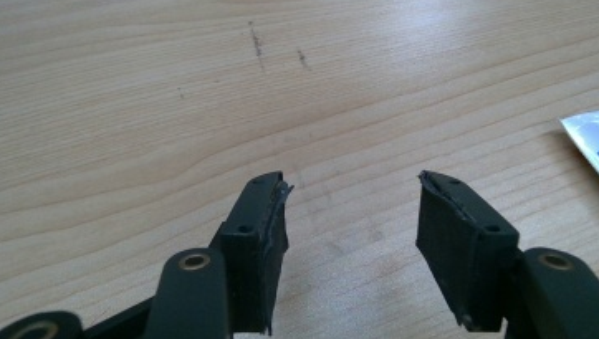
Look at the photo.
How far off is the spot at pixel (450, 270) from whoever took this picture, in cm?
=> approximately 8.1 centimeters
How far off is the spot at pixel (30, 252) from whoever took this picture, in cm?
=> approximately 14.5 centimeters
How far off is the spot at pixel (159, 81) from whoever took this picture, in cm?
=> approximately 18.9 centimeters
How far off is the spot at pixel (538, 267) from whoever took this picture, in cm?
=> approximately 6.2 centimeters
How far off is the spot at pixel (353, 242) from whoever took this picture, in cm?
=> approximately 13.7 centimeters
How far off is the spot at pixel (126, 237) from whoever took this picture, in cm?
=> approximately 14.5 centimeters
